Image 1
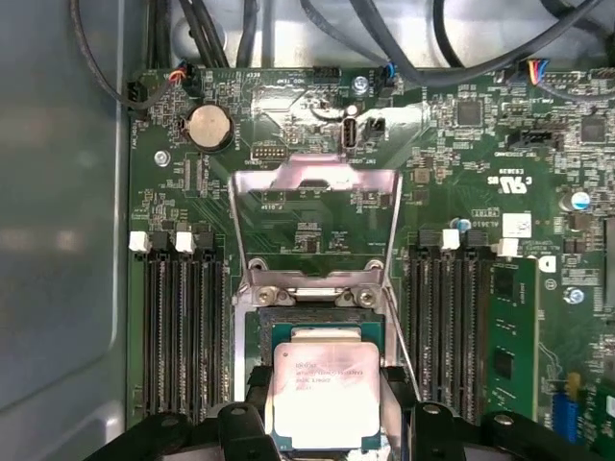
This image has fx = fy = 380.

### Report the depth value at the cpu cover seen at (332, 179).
Around 0.180 m.

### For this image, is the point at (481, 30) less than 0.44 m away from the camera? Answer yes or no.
Yes.

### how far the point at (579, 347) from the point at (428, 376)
Around 0.072 m.

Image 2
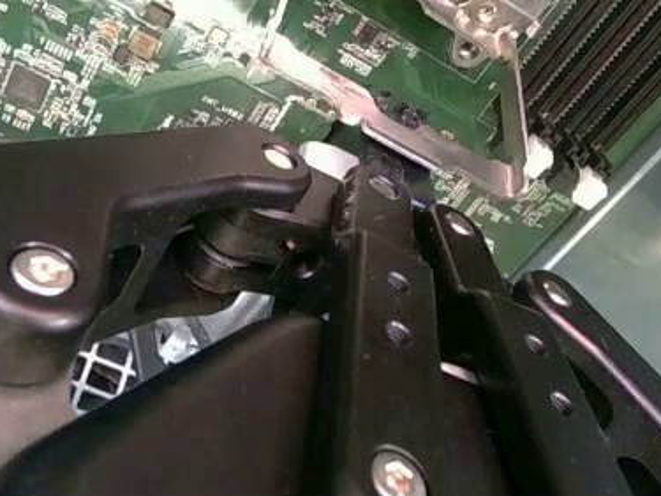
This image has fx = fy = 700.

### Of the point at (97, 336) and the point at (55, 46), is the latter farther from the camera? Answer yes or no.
Yes.

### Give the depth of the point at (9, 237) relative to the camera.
Around 0.070 m.

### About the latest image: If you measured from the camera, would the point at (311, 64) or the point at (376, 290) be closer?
The point at (376, 290).

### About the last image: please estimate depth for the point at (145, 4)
Around 0.180 m.

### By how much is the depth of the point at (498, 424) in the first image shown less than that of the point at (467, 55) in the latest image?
0.087 m.

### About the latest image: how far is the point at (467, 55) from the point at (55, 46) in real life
Around 0.114 m.

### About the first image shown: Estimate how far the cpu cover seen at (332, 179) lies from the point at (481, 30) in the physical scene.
Around 0.112 m.

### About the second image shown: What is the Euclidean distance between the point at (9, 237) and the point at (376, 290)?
Around 0.043 m.

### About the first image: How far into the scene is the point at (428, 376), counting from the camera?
Around 0.176 m.

